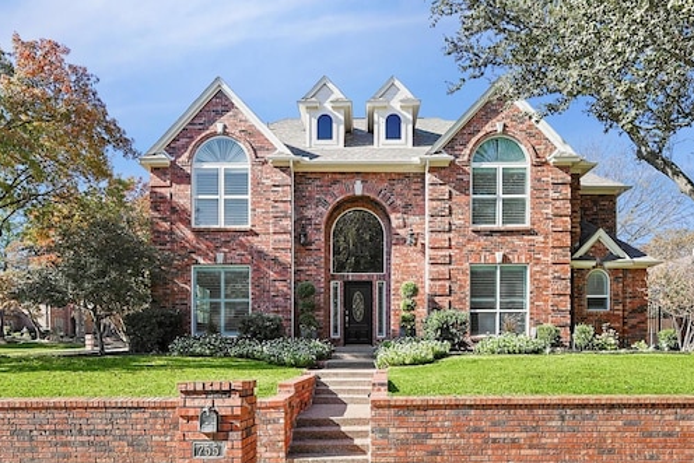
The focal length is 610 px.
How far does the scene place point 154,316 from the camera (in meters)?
17.8

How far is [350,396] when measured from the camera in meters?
11.8

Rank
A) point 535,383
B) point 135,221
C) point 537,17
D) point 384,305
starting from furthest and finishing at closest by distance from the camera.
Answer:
1. point 135,221
2. point 384,305
3. point 537,17
4. point 535,383

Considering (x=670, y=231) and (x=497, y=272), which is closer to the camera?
(x=497, y=272)

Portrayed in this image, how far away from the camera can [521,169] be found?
19.0 m

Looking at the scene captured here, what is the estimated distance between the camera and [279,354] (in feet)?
51.3

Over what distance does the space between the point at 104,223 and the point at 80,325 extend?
111ft

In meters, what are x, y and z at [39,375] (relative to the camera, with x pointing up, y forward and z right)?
(-2.95, 12.46, -6.28)

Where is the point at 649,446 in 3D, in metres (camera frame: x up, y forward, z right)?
(-3.14, 8.91, 4.42)

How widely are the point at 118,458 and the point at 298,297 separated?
33.7ft

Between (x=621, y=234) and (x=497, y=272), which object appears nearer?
(x=497, y=272)

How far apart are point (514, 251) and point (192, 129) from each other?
1064 centimetres

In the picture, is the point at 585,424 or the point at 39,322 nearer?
the point at 585,424

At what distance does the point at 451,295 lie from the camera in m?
18.7

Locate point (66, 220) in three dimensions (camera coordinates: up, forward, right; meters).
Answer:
(0.35, 18.89, -8.69)

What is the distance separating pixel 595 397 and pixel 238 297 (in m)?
12.2

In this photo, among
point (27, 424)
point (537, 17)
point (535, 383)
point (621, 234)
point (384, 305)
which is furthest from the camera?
point (621, 234)

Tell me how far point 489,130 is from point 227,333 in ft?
33.5

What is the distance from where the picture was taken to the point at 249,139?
1893 centimetres

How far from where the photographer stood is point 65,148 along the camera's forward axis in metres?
16.7

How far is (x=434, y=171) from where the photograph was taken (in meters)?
18.8

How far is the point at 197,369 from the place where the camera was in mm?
13376

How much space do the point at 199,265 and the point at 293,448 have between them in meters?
10.5
